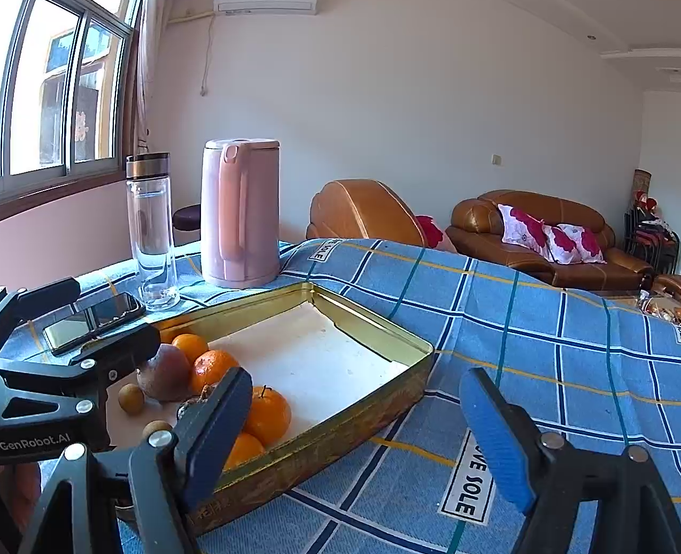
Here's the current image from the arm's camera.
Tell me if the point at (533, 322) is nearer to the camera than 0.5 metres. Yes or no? Yes.
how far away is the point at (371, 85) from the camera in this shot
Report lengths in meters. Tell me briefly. Looks like 2.26 metres.
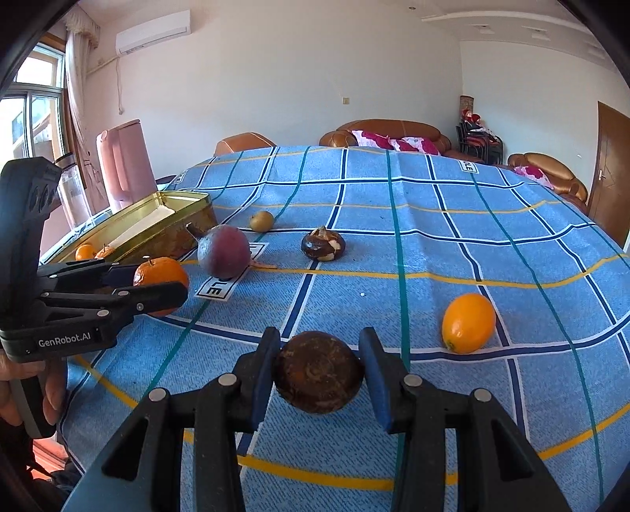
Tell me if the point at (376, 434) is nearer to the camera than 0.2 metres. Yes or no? Yes.
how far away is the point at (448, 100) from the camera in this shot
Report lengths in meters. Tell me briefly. Looks like 2.83 metres.
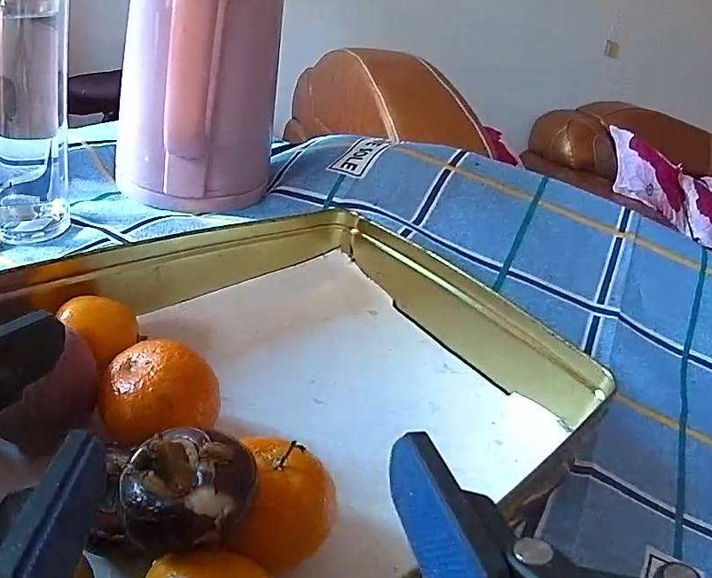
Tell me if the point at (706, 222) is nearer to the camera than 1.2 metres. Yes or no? No.
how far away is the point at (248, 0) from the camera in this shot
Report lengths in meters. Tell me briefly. Looks like 0.35 metres.
